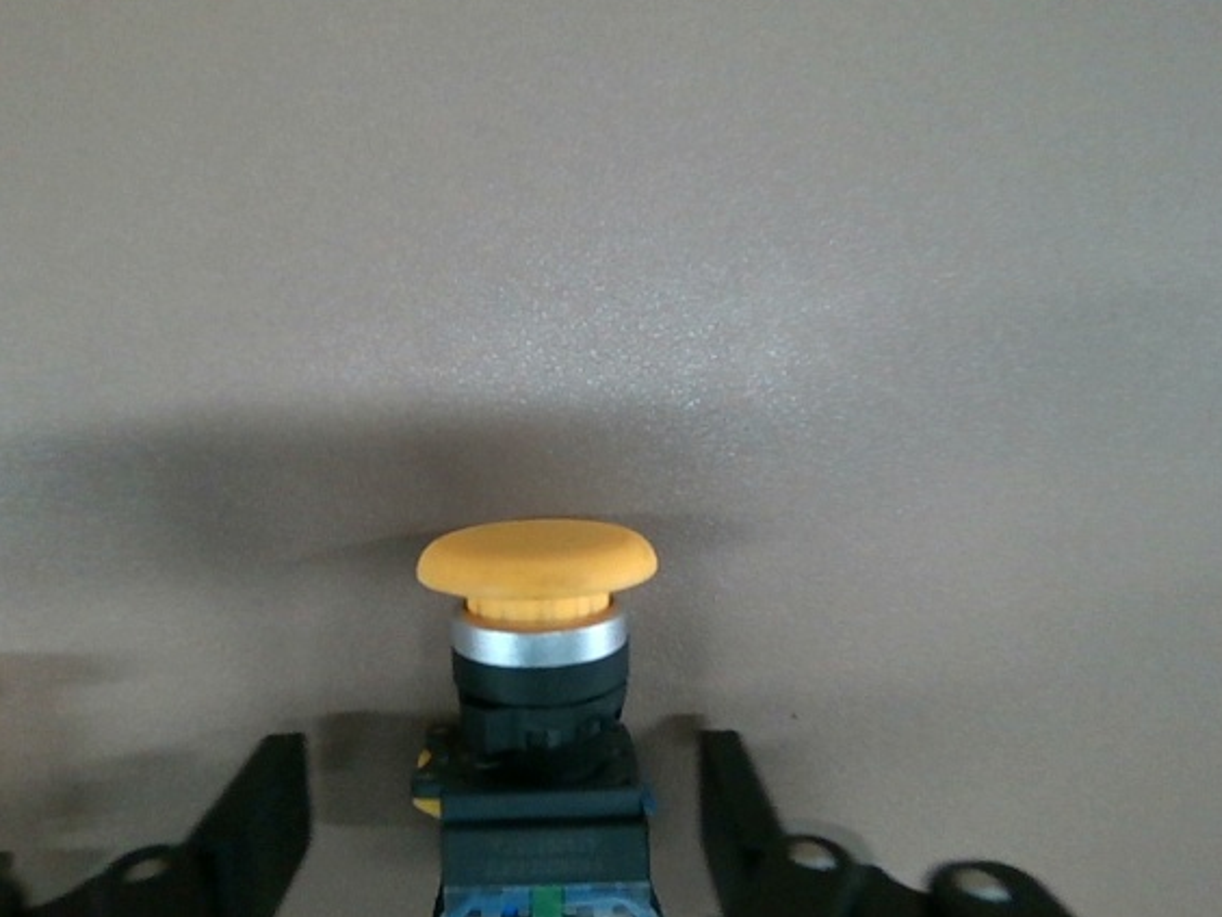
What's the depth to the small yellow-capped push button at (536, 573) in m?
about 0.134 meters
How much does the small yellow-capped push button at (536, 573) measure along its longest side in m?
about 0.039 meters
